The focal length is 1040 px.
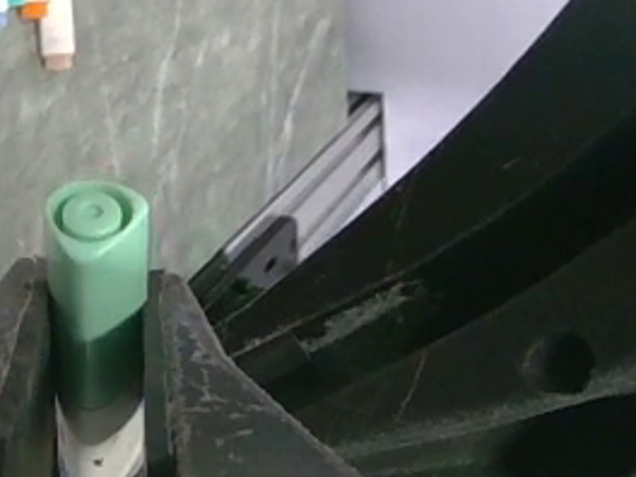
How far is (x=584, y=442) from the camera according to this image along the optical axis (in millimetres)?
167

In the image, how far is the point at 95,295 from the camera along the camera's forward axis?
11.7 cm

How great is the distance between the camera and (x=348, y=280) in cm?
16.3

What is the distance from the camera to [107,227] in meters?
0.115

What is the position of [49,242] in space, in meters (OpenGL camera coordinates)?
(-0.031, 0.000, -0.116)

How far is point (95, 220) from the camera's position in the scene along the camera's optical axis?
0.115 metres

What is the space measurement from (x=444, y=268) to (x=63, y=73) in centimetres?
29.0

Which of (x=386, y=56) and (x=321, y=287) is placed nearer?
(x=321, y=287)

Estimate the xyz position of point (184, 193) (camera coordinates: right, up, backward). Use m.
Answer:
(-0.069, 0.023, -0.528)

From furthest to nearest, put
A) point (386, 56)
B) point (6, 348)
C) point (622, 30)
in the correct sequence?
point (386, 56) > point (622, 30) > point (6, 348)

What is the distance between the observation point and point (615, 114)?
0.501 ft

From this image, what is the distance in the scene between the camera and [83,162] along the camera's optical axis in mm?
436

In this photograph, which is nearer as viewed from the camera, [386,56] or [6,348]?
[6,348]

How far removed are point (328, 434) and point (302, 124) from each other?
53.0 cm

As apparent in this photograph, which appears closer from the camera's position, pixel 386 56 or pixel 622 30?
pixel 622 30

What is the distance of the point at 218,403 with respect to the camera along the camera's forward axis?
0.095 metres

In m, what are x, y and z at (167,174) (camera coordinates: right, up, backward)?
(-0.076, 0.032, -0.511)

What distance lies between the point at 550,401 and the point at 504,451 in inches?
0.95

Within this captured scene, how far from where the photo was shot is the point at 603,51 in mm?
156

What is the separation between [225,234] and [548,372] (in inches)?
17.34

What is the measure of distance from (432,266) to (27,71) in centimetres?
27.2

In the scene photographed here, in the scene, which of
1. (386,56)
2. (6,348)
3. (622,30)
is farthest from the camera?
(386,56)
